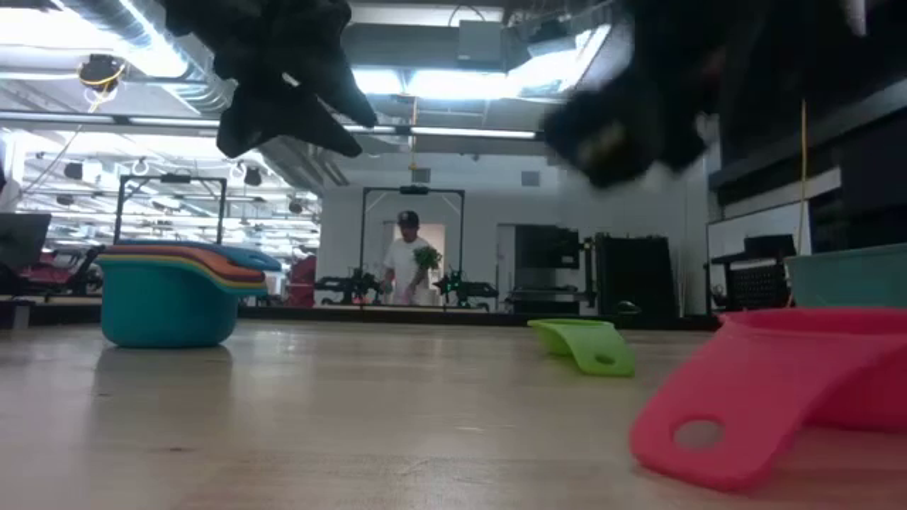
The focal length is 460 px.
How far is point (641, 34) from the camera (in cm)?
23.5
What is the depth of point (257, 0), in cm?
28.7
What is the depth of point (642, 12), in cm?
22.8
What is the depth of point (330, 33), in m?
0.299
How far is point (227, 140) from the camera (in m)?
0.341
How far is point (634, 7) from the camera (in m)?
0.227
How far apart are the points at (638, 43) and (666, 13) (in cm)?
1.7
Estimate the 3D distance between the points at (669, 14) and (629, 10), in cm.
2.1
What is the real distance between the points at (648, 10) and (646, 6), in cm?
0.2
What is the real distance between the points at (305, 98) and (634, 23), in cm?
22.1
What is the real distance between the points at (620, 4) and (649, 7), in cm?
1.4
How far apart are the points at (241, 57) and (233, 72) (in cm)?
1.2
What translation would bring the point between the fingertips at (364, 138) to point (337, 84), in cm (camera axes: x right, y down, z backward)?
-1.2, -2.8, 2.5
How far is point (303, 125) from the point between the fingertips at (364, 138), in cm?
4.2
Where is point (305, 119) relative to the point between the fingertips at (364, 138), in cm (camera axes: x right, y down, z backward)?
-4.2, -1.4, -0.3
